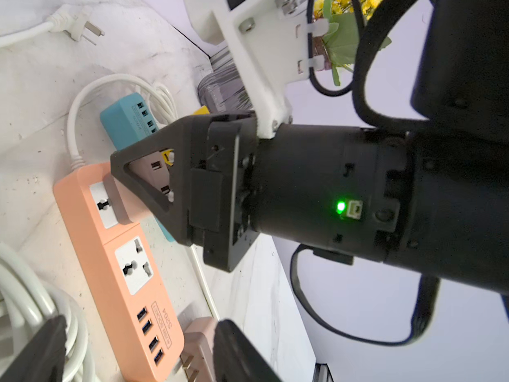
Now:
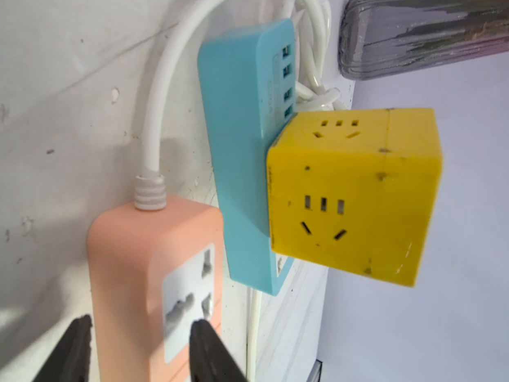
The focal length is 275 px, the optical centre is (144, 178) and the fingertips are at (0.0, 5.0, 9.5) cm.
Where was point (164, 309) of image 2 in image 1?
[94, 200]
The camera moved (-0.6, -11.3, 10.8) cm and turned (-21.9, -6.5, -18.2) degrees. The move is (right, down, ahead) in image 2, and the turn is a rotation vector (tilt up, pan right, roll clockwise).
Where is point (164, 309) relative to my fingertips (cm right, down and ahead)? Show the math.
Match in image 1: (94, 200)
Lens distortion: small
Without the rotation = (94, 200) rotated by (21.9, 6.5, 18.2) degrees = (136, 82)
Shift in y = 82 − 309 = -227 px
Pixels from centre = 82 − 178 = -96 px
Depth = (focal length × move down − pixels from centre × move ahead) / shift = (275 × (-11.3) − (-96) × 10.8) / (-227) = (-3107.5 − (-1036.8)) / (-227) = -2070.7 / (-227) = 9.1 cm
Right of the camera ≈ 0.7 cm
Down from the camera ≈ 4.0 cm
From the fingertips = (right, down, depth) − fingertips = (0.7, 4.0, 9.1) − (0.0, 5.0, 9.5) = (0.7, -1.0, -0.4) cm
If I closed now, would that point be between the fingertips? maybe
